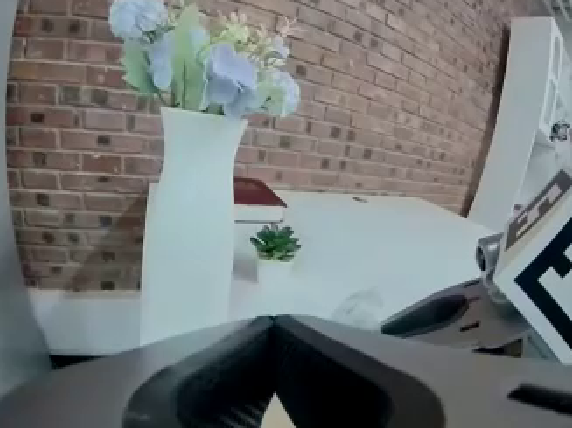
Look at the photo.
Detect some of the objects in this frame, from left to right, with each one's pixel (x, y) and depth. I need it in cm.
1. white vase: [189, 217]; 22.4 cm
2. dark red book: [254, 201]; 62.4 cm
3. white vase: [273, 276]; 38.4 cm
4. small green potted plant: [275, 247]; 37.4 cm

